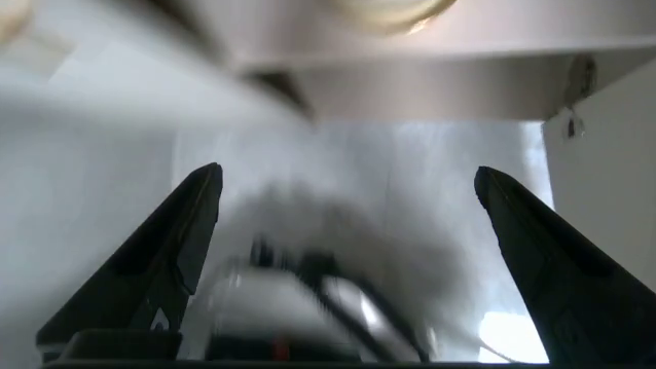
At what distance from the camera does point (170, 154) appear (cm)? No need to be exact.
88
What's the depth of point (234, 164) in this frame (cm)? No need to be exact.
84
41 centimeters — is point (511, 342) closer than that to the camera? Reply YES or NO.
NO
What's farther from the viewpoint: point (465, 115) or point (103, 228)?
point (103, 228)
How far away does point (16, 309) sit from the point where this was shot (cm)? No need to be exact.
59
